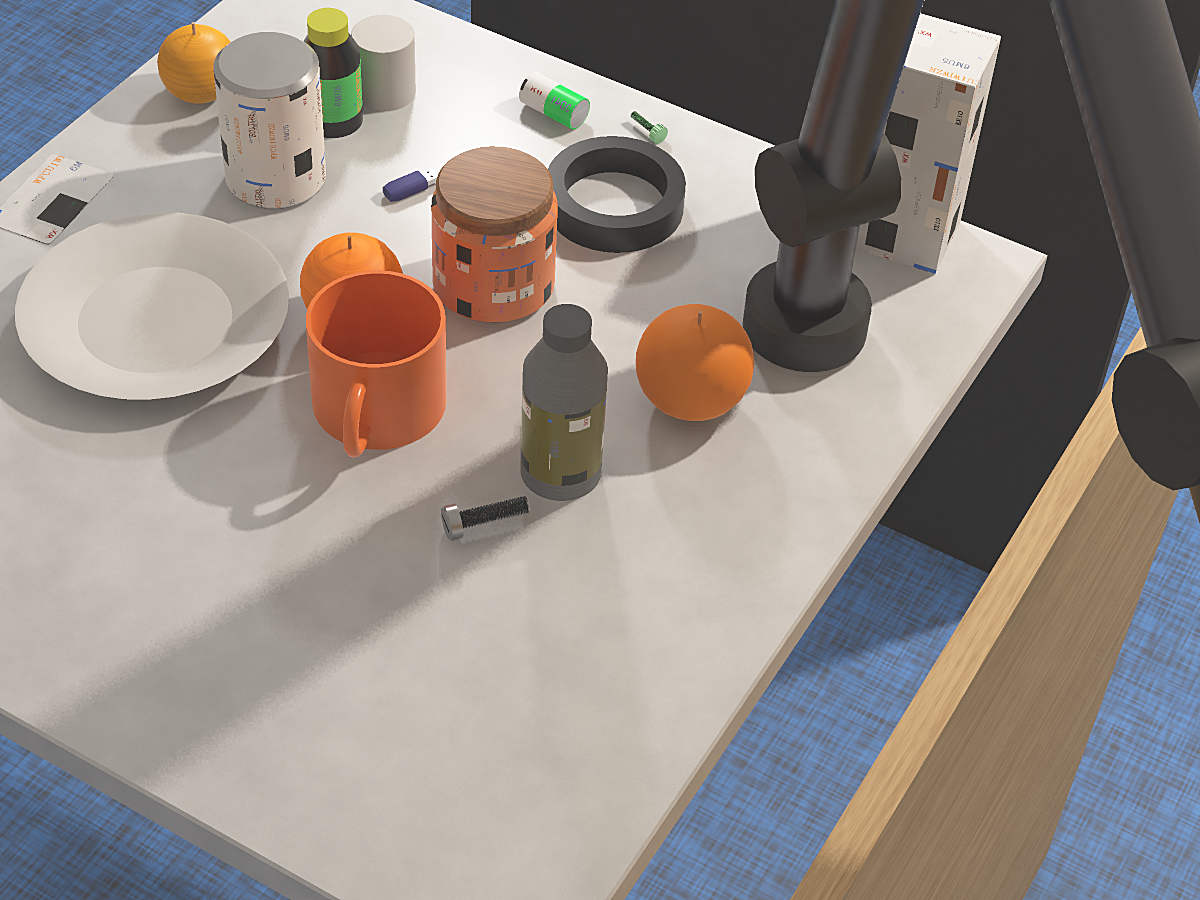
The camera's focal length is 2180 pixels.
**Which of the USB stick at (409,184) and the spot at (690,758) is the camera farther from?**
The USB stick at (409,184)

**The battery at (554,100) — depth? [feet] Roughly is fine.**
5 feet

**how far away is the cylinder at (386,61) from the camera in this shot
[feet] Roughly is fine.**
5 feet

